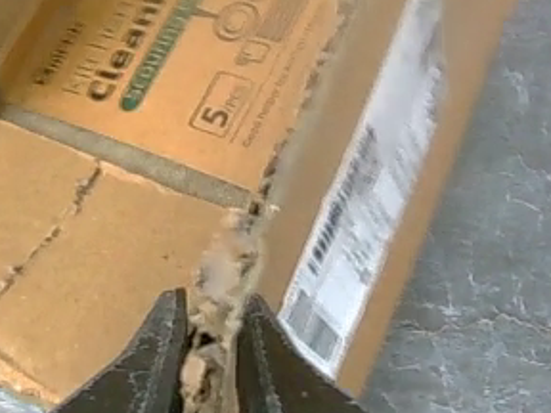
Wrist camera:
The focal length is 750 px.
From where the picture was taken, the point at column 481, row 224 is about 299 millimeters away.
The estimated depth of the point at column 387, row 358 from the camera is 290 millimeters.
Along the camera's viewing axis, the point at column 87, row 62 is 217 millimeters out.
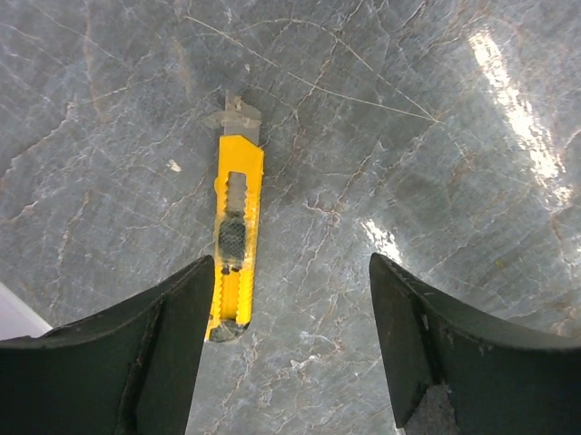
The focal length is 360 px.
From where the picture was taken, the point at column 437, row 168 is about 179 millimeters away.
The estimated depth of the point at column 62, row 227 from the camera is 211 millimeters.
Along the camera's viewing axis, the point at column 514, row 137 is 170 millimeters out.
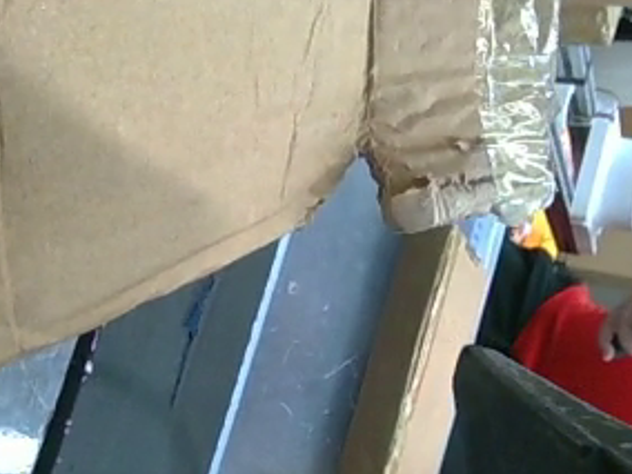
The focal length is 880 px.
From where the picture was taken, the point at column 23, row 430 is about 289 millimeters away.
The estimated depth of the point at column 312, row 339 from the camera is 495 millimeters.
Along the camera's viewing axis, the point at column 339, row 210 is 497 millimeters out.
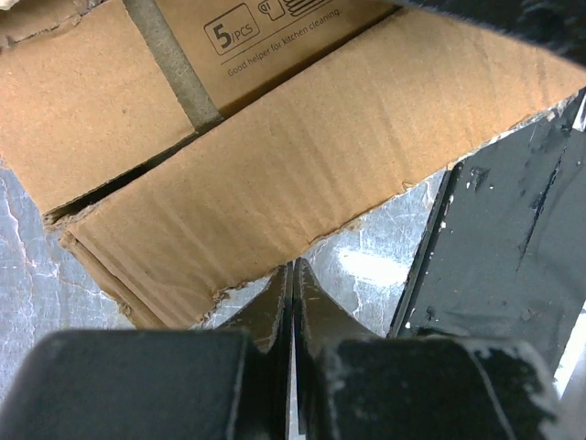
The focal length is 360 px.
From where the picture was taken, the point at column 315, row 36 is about 124 millimeters away.
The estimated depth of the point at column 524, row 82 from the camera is 116 millimeters.
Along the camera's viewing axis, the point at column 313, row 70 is 111 millimeters out.
